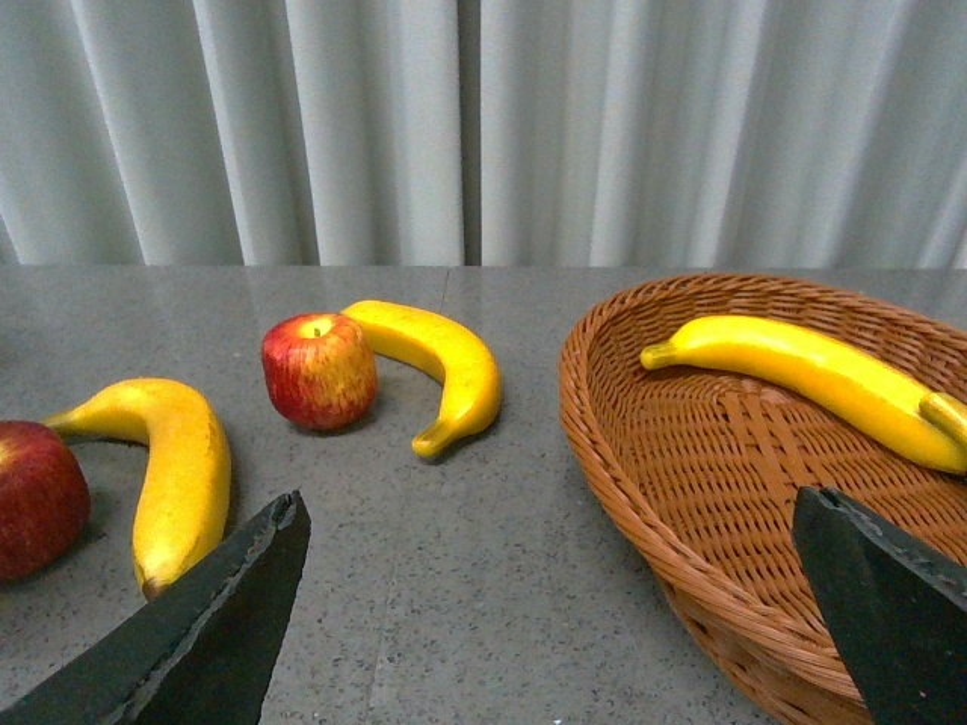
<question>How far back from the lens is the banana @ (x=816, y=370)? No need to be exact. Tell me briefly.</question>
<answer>Somewhere near 15 inches.</answer>
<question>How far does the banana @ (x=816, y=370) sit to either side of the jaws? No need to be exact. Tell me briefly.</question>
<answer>Looks like 8 inches to the right.</answer>
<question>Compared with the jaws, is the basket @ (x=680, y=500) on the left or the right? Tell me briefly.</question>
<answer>For the basket @ (x=680, y=500), it's right.</answer>
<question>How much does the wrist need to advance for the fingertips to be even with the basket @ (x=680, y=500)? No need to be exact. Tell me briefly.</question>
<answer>Around 6 inches forward.</answer>
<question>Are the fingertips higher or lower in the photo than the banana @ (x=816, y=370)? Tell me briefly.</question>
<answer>In the photo, the fingertips appear lower than the banana @ (x=816, y=370).</answer>
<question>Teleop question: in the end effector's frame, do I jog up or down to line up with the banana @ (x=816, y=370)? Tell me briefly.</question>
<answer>Shift down.</answer>
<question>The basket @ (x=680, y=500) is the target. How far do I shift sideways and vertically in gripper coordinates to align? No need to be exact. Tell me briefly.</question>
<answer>You'd move 4 inches to the right and 6 inches down.</answer>
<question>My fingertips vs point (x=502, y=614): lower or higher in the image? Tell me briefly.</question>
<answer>The fingertips are higher in the image.</answer>
